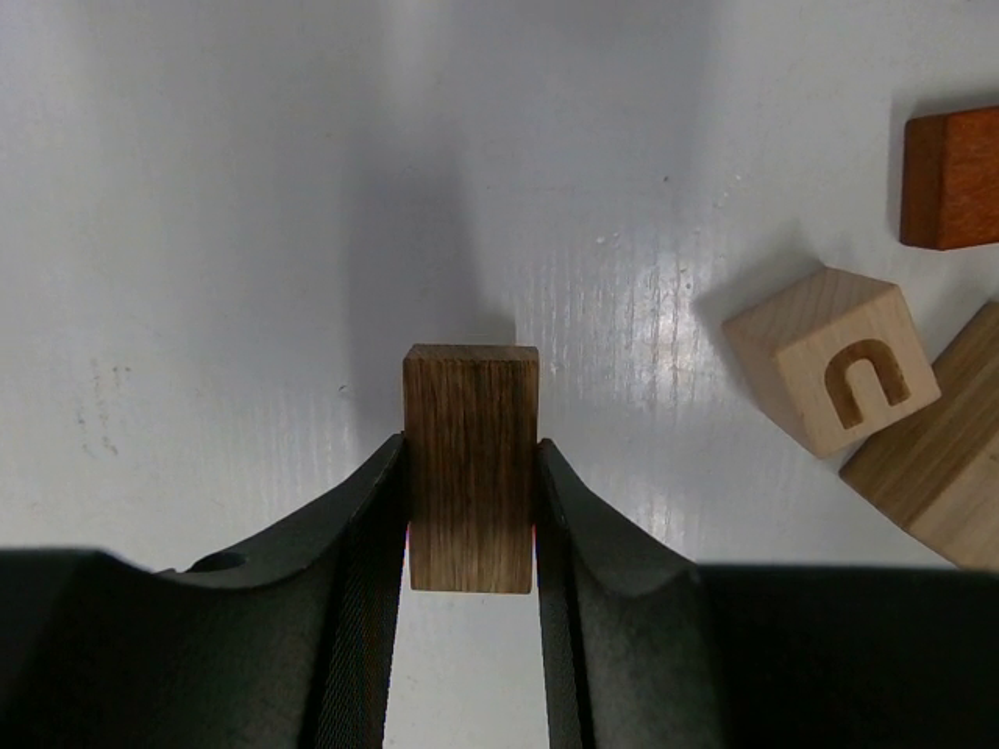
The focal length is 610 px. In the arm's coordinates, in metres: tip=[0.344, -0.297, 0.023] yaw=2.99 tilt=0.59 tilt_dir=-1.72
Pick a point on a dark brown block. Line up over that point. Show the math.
Dark brown block: pixel (470, 409)
Going straight down, the gripper lands at: (473, 450)
Gap right in the picture ≈ 0.001 m
Gap up in the picture ≈ 0.014 m
Picture right, in the arm's axes = (cos(yaw), sin(yaw)) = (cos(2.99), sin(2.99)) = (-0.989, 0.151)
Picture up, in the arm's axes = (-sin(yaw), cos(yaw)) = (-0.151, -0.989)
Move = gap right · picture right + gap up · picture up = 0.001 · (-0.989, 0.151) + 0.014 · (-0.151, -0.989) = (-0.003, -0.014) m
New position = tip + move = (0.344, -0.297) + (-0.003, -0.014) = (0.341, -0.311) m
Length of the move = √((-0.003)² + (-0.014)²) = 0.014 m
Lined up before moving (within 0.02 m)? 0.014 < 0.02, so yes
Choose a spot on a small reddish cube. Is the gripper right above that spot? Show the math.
Small reddish cube: pixel (952, 177)
Going straight down, the gripper lands at: (473, 450)
Gap right in the picture ≈ 0.106 m
Gap up in the picture ≈ 0.065 m
Picture right, in the arm's axes = (cos(yaw), sin(yaw)) = (cos(2.99), sin(2.99)) = (-0.989, 0.151)
Picture up, in the arm's axes = (-sin(yaw), cos(yaw)) = (-0.151, -0.989)
Move = gap right · picture right + gap up · picture up = 0.106 · (-0.989, 0.151) + 0.065 · (-0.151, -0.989) = (-0.115, -0.048) m
New position = tip + move = (0.344, -0.297) + (-0.115, -0.048) = (0.229, -0.345) m
Length of the move = √((-0.115)² + (-0.048)²) = 0.125 m
Lined up (within 0.02 m)? 0.125 ≥ 0.02, so no
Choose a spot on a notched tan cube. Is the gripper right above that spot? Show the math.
Notched tan cube: pixel (831, 379)
Going straight down, the gripper lands at: (473, 450)
Gap right in the picture ≈ 0.079 m
Gap up in the picture ≈ 0.022 m
Picture right, in the arm's axes = (cos(yaw), sin(yaw)) = (cos(2.99), sin(2.99)) = (-0.989, 0.151)
Picture up, in the arm's axes = (-sin(yaw), cos(yaw)) = (-0.151, -0.989)
Move = gap right · picture right + gap up · picture up = 0.079 · (-0.989, 0.151) + 0.022 · (-0.151, -0.989) = (-0.081, -0.010) m
New position = tip + move = (0.344, -0.297) + (-0.081, -0.010) = (0.263, -0.307) m
Length of the move = √((-0.081)² + (-0.010)²) = 0.082 m
Lined up (within 0.02 m)? 0.082 ≥ 0.02, so no
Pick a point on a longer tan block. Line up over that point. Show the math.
Longer tan block: pixel (937, 468)
Going straight down, the gripper lands at: (473, 450)
Gap right in the picture ≈ 0.110 m
Gap up in the picture ≈ -0.001 m
Picture right, in the arm's axes = (cos(yaw), sin(yaw)) = (cos(2.99), sin(2.99)) = (-0.989, 0.151)
Picture up, in the arm's axes = (-sin(yaw), cos(yaw)) = (-0.151, -0.989)
Move = gap right · picture right + gap up · picture up = 0.110 · (-0.989, 0.151) + (-0.001) · (-0.151, -0.989) = (-0.109, 0.018) m
New position = tip + move = (0.344, -0.297) + (-0.109, 0.018) = (0.235, -0.279) m
Length of the move = √((-0.109)² + 0.018²) = 0.110 m
Lined up before moving (within 0.02 m)? 0.110 ≥ 0.02, so no
